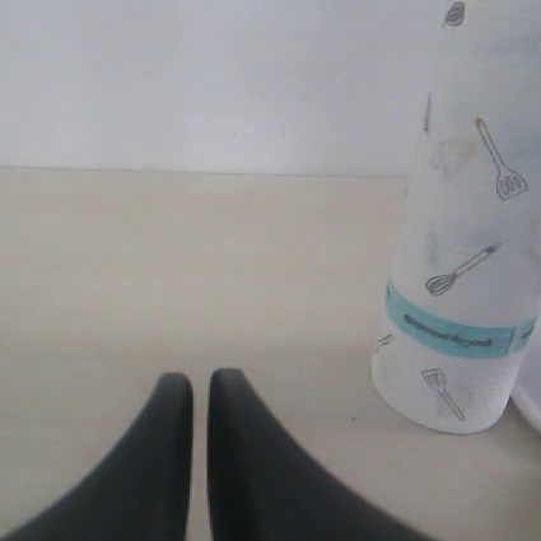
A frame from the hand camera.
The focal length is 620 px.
- end effector advance needed to reach the roll: 19.5 cm.
- the roll lateral displacement relative to the gripper: Right 13.2 cm.
